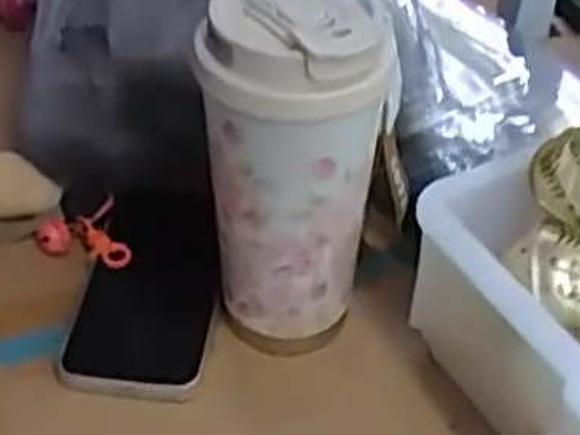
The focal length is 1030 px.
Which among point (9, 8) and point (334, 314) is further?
point (9, 8)

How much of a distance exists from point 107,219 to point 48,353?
0.10 m

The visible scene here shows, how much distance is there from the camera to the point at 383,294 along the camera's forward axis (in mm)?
543

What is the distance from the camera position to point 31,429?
1.648 feet

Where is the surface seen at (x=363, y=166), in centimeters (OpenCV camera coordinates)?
(3.3, -2.3, 46.4)

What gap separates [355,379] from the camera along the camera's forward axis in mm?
529

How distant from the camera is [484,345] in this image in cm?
47.4

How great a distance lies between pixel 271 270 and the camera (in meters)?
0.49

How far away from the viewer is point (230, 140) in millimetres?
443

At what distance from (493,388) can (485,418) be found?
0.122 feet

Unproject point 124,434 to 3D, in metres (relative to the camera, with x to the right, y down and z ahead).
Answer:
(-0.079, 0.104, 0.495)

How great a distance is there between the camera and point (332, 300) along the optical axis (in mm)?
513

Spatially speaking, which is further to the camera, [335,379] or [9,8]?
[9,8]

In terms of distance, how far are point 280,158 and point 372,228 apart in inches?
4.52

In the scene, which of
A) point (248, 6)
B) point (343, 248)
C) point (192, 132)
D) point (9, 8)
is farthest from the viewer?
point (9, 8)

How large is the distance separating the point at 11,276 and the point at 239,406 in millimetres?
162

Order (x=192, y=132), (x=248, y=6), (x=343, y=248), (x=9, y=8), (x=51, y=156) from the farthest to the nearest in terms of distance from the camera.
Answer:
1. (x=9, y=8)
2. (x=51, y=156)
3. (x=192, y=132)
4. (x=343, y=248)
5. (x=248, y=6)

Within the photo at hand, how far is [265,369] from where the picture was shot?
0.53 metres

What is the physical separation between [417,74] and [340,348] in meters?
0.16

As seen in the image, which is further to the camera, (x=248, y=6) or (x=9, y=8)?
(x=9, y=8)

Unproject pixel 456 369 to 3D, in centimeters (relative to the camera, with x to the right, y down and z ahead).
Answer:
(8.3, 7.6, 50.9)

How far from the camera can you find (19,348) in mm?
530

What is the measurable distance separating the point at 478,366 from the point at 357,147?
12.3 cm
